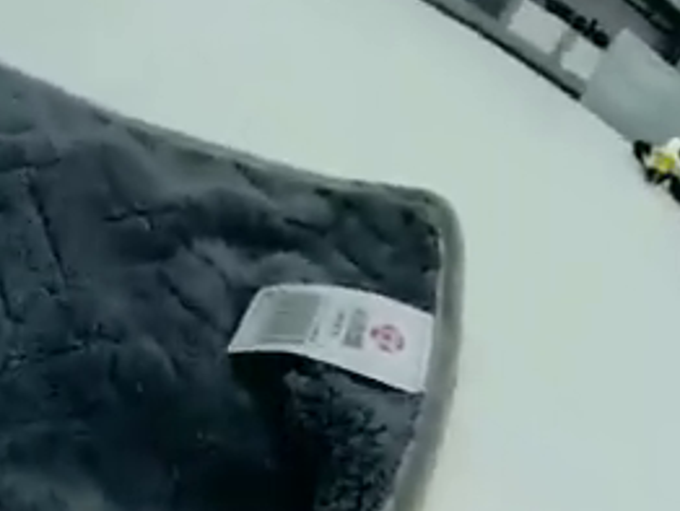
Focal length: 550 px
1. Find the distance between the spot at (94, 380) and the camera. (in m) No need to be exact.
roughly 0.12 m
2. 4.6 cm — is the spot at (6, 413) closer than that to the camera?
nope
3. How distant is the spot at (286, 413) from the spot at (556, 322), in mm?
roughly 190 mm
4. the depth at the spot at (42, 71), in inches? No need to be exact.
roughly 9 in
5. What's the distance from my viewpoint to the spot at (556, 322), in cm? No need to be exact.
roughly 27 cm
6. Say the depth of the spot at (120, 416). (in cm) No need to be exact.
roughly 12 cm
